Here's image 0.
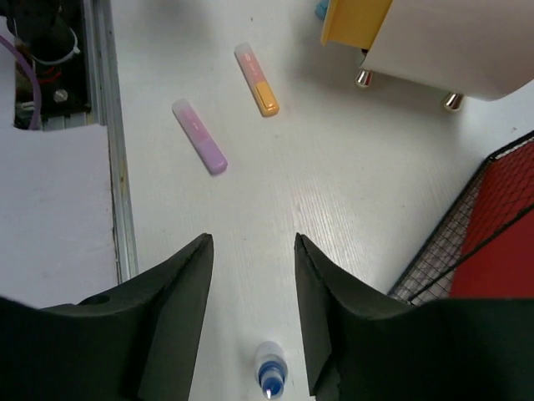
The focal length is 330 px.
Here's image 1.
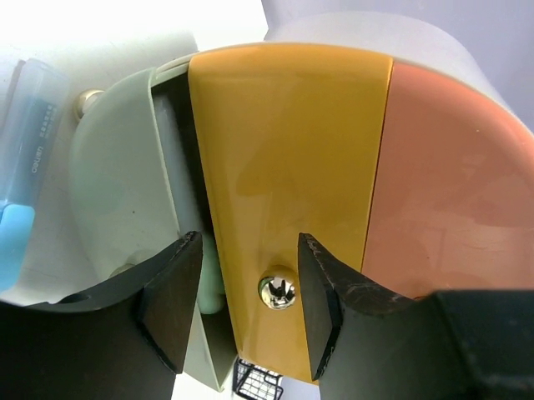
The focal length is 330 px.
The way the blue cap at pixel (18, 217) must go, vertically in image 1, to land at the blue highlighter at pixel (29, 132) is up.
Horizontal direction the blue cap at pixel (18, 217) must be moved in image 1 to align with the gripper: right.
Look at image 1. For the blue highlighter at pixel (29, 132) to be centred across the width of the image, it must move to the right.
